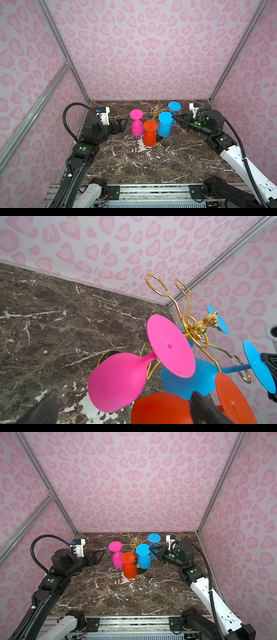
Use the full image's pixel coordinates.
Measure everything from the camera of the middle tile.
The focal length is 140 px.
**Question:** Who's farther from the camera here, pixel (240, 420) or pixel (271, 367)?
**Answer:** pixel (271, 367)

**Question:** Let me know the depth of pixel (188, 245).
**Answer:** 671 mm

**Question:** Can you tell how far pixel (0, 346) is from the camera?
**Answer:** 285 mm

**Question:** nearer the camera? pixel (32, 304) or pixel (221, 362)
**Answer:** pixel (32, 304)

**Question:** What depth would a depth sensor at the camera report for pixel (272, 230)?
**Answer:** 692 mm

